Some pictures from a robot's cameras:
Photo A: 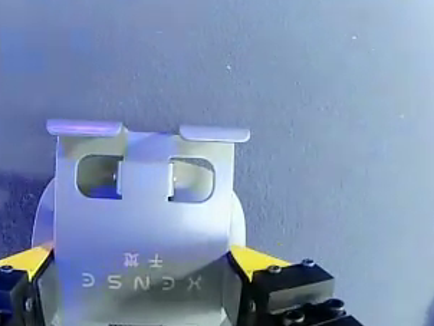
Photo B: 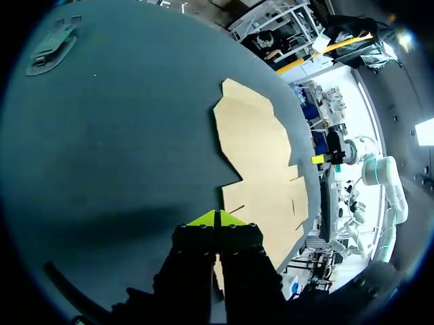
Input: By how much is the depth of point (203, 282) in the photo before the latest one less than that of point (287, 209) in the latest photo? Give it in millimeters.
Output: 185
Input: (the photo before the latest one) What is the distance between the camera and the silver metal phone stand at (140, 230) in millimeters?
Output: 96
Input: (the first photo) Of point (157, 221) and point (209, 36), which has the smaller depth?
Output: point (157, 221)
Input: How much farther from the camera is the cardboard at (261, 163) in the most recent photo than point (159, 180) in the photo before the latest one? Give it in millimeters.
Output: 149
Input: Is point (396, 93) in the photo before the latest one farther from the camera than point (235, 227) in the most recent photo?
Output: yes
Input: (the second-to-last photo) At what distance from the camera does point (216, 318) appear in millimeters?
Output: 107
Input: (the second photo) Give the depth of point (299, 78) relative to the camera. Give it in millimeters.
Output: 3404
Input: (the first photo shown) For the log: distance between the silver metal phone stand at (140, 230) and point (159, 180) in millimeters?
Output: 18
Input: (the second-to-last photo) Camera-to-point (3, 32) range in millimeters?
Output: 118
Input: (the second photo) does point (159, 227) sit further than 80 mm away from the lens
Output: yes
